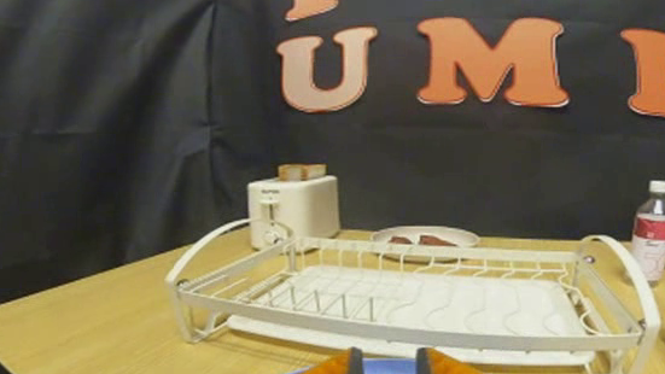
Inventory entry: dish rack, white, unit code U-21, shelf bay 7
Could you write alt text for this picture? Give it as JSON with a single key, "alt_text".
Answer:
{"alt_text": "A white dish rack on a light wooden table, with a toaster holding bread, a plate and a bottle behind it, in front of a black cloth with orange letters."}
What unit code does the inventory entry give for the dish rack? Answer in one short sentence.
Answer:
The dish rack's unit code is U-21.
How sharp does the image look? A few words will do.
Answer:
Slightly soft and grainy
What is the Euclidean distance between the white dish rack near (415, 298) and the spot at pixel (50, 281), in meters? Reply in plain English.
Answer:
The segment joining the white dish rack near (415, 298) and the spot at pixel (50, 281) has a length of 0.855 m.
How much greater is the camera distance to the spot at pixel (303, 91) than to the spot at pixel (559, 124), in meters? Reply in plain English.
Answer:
The difference in camera distance, the spot at pixel (303, 91) minus the spot at pixel (559, 124), is 0.239 m.
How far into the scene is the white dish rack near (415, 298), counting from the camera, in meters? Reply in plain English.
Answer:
The depth of the white dish rack near (415, 298) is 0.455 m.
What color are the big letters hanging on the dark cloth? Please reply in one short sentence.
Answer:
The letters are orange.
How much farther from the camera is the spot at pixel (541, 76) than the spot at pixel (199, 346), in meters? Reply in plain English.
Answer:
The additional distance from the camera to the spot at pixel (541, 76), beyond the spot at pixel (199, 346), is 0.353 m.
